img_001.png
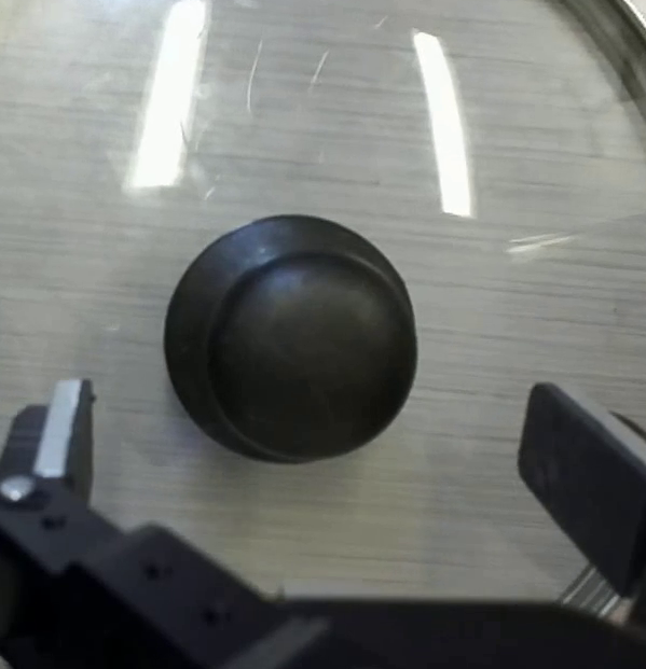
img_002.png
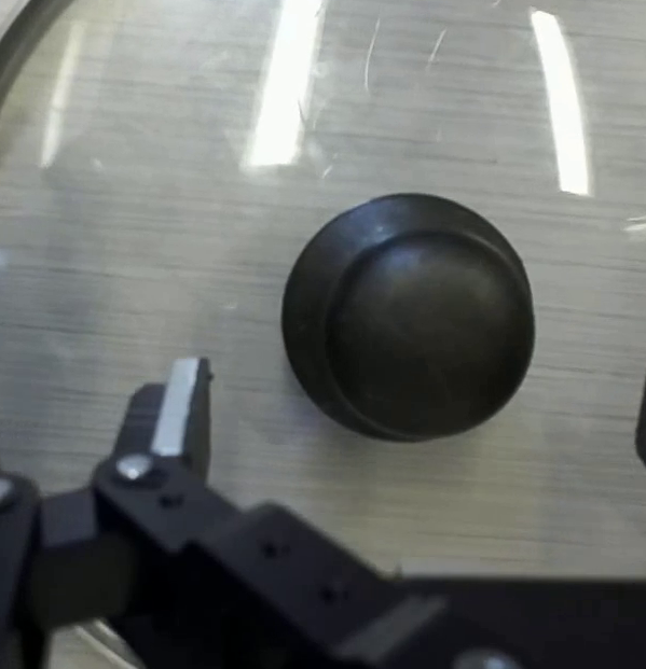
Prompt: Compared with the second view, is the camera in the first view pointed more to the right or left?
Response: Right.

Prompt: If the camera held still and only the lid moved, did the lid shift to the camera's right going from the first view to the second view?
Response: Yes.

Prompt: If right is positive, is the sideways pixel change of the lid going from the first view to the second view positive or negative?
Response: Positive.

